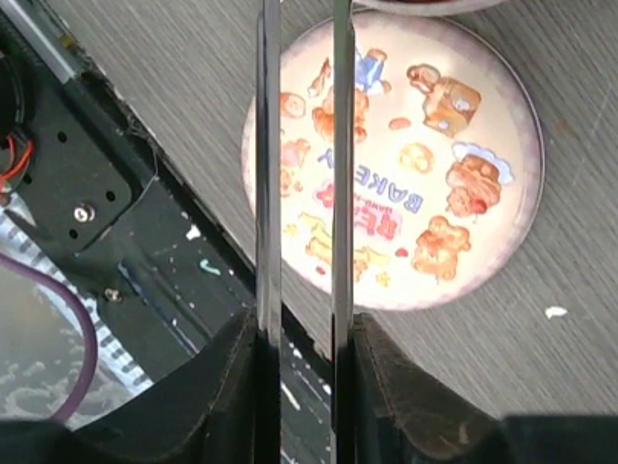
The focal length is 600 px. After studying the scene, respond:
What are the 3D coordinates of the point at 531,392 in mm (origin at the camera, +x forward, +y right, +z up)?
(289, 109, -79)

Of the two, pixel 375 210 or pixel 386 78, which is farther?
pixel 375 210

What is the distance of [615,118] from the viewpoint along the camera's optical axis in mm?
233

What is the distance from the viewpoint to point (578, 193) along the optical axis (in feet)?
0.815

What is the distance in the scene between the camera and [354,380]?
106 millimetres

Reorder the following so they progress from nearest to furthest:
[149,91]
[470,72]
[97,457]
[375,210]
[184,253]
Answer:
1. [97,457]
2. [470,72]
3. [375,210]
4. [149,91]
5. [184,253]

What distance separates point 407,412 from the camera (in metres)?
0.082

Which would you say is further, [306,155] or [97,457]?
[306,155]

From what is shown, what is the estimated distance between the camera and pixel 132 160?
32.1cm

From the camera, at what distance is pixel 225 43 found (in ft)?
0.918

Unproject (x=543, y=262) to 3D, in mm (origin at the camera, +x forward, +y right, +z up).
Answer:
(264, 104, -14)

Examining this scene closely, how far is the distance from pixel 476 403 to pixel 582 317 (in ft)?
0.233

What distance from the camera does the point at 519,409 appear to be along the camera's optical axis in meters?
0.295

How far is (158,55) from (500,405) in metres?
0.242

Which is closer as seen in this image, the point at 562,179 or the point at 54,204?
the point at 562,179

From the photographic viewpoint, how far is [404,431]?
73 mm

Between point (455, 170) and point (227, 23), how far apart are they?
0.403ft

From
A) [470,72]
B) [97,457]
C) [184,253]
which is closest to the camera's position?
[97,457]

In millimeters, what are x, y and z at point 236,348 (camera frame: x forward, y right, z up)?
(113, -14, -22)

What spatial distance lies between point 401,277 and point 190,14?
0.156 m

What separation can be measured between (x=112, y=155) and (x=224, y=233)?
7.2cm

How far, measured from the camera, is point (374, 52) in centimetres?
24.3

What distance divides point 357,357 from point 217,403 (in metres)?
0.032
